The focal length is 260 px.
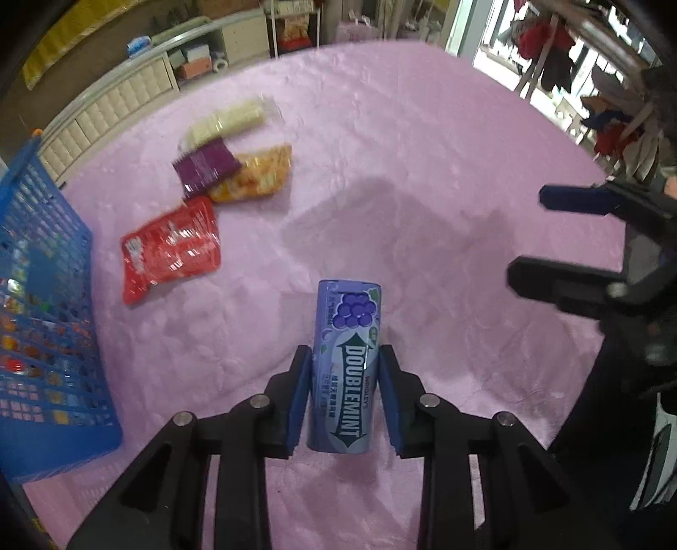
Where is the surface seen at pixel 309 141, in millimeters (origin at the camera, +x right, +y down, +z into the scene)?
(-26, -110, 180)

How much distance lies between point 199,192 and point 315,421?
6.37 inches

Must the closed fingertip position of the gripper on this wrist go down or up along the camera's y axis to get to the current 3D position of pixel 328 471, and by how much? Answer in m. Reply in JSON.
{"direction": "down", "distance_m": 0.054}

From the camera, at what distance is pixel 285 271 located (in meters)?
0.14

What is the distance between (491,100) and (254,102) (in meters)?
0.31

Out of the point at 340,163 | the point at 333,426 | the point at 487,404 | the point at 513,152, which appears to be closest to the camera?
the point at 333,426

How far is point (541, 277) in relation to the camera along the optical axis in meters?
0.07

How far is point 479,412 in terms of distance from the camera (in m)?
0.11

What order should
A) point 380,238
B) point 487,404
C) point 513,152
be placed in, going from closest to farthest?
point 487,404
point 380,238
point 513,152

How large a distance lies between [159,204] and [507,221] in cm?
25.9

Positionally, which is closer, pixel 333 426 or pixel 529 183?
pixel 333 426

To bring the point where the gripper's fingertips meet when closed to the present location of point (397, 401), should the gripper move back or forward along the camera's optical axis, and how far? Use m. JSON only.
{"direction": "back", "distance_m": 0.054}

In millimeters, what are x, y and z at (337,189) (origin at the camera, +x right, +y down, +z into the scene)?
(-4, -60, 160)

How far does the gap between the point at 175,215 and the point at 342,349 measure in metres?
0.15

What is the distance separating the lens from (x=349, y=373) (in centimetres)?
9.5

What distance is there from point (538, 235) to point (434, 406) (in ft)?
0.57

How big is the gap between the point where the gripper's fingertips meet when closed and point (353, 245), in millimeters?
58

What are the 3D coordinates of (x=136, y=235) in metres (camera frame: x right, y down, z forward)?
(-0.150, -0.035, 0.142)

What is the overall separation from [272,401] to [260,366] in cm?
4.8

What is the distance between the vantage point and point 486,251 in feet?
0.48

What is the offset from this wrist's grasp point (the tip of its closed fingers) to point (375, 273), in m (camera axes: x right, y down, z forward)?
(0.018, -0.040, 0.008)

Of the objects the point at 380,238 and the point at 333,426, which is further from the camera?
the point at 380,238

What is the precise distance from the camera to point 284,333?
0.12 m

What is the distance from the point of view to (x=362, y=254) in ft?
0.47

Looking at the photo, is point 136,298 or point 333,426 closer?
point 333,426

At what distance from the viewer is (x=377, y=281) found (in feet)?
0.45

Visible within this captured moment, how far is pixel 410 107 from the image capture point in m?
0.21
